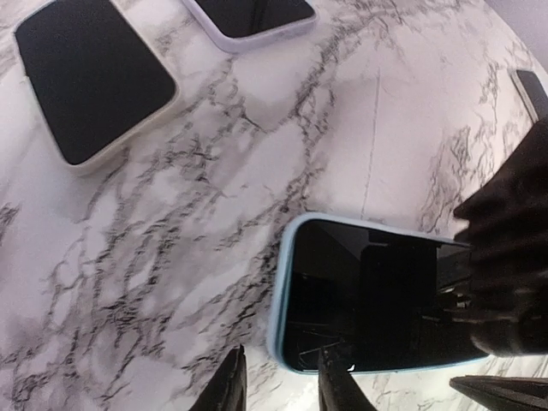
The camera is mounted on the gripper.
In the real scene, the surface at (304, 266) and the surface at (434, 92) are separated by 16.9cm, point to point.
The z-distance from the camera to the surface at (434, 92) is 18.7cm.
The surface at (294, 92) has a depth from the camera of 15.9cm.
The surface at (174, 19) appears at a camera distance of 15.5cm.
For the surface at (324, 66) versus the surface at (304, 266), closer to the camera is the surface at (304, 266).
